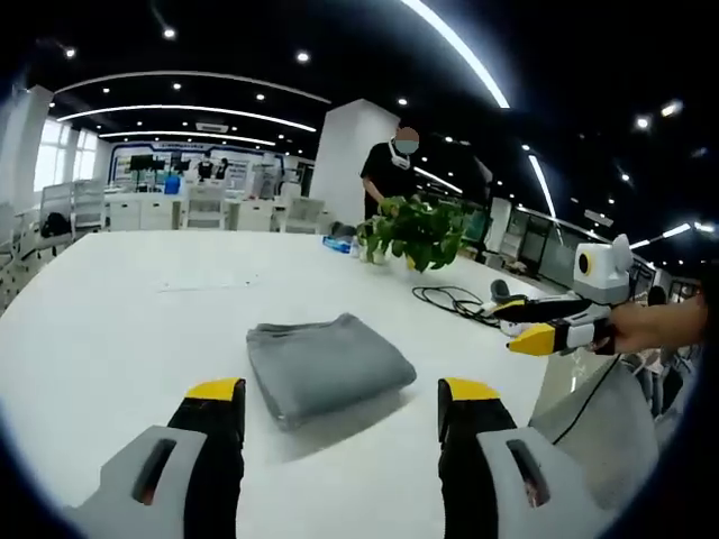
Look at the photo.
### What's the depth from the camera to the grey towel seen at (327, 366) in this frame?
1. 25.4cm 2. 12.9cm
1

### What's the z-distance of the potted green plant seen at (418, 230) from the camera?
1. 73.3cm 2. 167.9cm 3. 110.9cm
1

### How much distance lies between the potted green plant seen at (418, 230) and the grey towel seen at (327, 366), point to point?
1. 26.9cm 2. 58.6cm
2

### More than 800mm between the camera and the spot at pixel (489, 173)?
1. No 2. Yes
2

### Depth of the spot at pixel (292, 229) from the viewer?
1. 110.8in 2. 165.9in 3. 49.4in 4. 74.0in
1

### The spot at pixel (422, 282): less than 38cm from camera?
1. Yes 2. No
2

